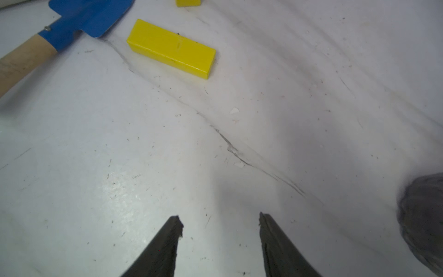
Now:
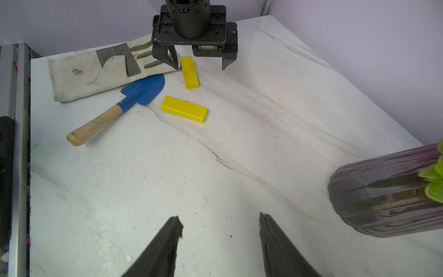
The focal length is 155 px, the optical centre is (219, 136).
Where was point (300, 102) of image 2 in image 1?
[379, 46]
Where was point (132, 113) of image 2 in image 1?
[79, 55]
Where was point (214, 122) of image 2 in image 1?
[226, 78]
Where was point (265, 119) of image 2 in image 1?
[315, 76]
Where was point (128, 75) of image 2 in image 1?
out of view
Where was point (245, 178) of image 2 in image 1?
[273, 183]
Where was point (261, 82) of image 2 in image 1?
[316, 1]
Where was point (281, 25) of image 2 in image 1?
out of view
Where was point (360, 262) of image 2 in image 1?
out of view
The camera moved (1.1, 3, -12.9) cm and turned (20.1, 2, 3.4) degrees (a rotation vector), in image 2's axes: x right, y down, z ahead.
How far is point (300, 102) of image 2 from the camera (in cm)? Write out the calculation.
In image 1: (379, 46)
Lens distortion: small, but non-square pixels can throw off triangulation
Estimated depth ≈ 38.5 cm
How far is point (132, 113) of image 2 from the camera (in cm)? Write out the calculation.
In image 1: (79, 55)
Lens distortion: small, but non-square pixels can throw off triangulation
Estimated depth ≈ 31.0 cm
